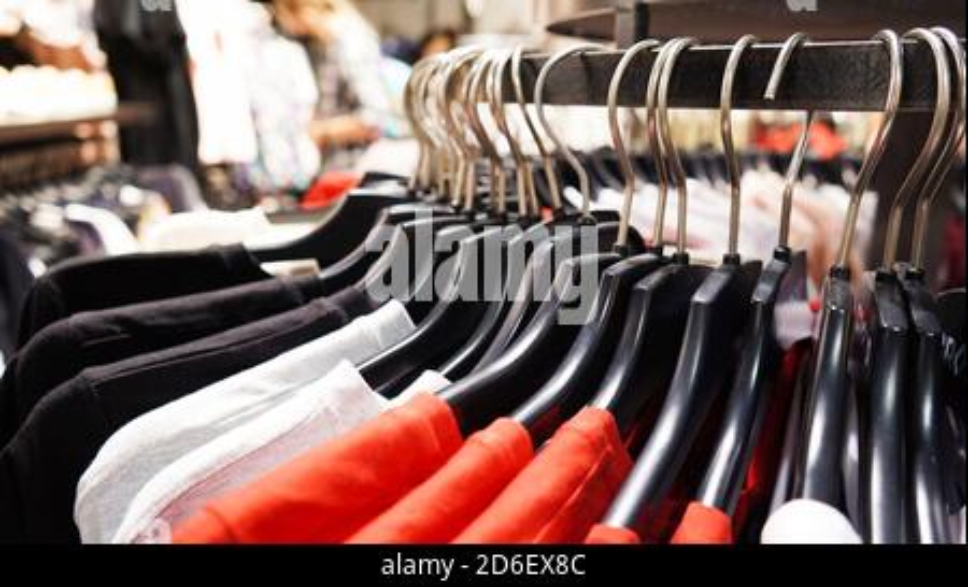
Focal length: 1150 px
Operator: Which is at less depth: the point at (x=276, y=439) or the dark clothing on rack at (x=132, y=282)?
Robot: Going with the point at (x=276, y=439).
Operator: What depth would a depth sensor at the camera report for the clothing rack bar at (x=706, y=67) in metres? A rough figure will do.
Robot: It's about 0.62 metres away.
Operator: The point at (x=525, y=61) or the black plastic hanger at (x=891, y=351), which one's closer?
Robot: the black plastic hanger at (x=891, y=351)
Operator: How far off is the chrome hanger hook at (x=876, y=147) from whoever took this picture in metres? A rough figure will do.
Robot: It's about 0.59 metres away.
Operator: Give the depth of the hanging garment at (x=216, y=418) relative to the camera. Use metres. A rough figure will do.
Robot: I'd say 0.56 metres.
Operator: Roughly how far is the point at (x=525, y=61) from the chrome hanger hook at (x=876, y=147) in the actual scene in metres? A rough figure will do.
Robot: It comes to 0.24 metres.
